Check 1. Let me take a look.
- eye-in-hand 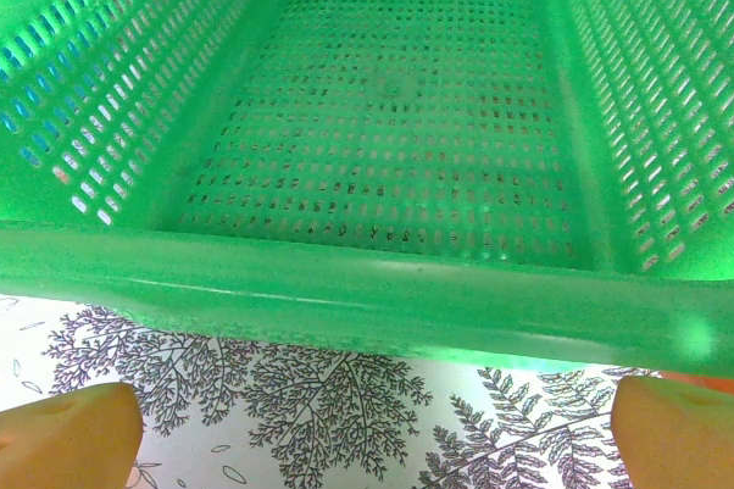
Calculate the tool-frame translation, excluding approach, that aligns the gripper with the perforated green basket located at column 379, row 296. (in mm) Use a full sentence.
The gripper is lined up with the perforated green basket located at column 379, row 296 once it moves 0 mm right and 29 mm up.
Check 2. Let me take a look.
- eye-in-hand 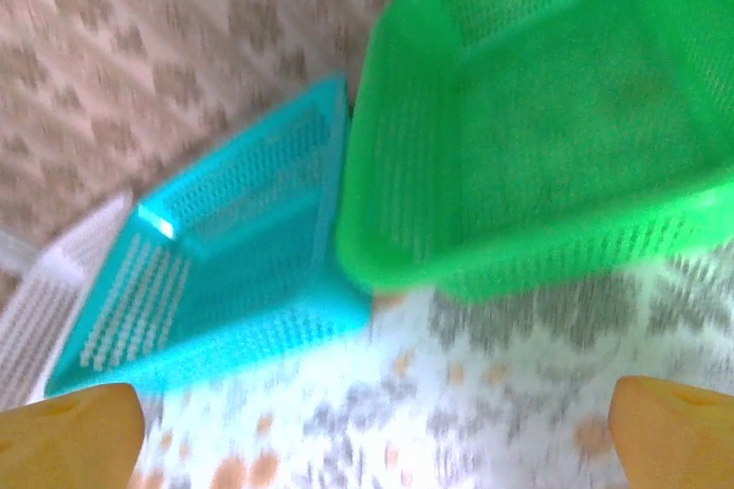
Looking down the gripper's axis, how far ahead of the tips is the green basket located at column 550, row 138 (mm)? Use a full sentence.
The forward offset of the green basket located at column 550, row 138 from the gripper's fingertips along the approach axis is 306 mm.
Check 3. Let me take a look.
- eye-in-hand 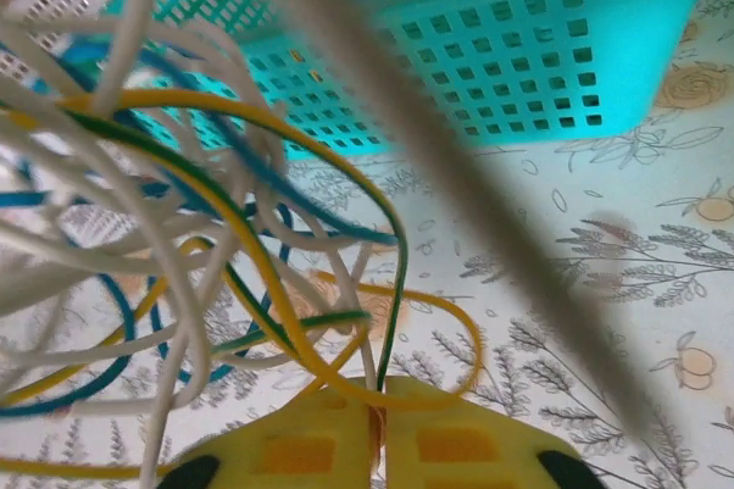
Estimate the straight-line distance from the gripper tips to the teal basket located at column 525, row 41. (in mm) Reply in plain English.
Straight-line range from the fingertips to the teal basket located at column 525, row 41: 130 mm.
